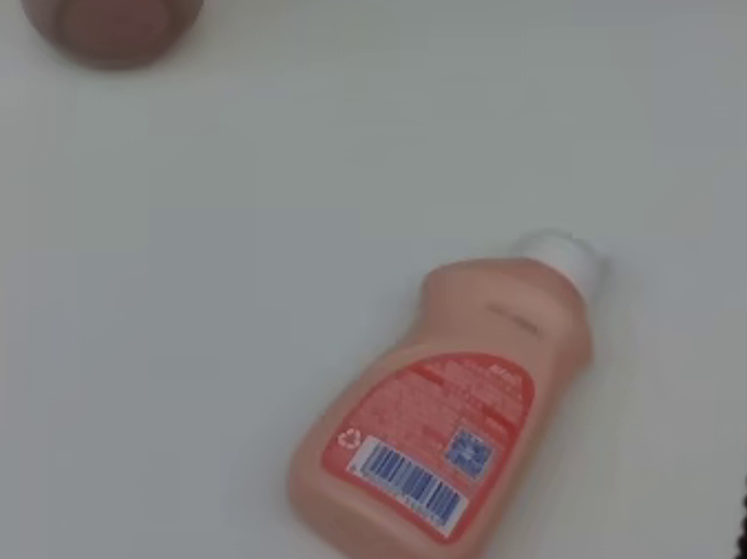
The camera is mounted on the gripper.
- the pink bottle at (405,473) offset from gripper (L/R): Right 25 mm.
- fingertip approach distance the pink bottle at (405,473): 189 mm.
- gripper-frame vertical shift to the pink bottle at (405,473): Down 144 mm.
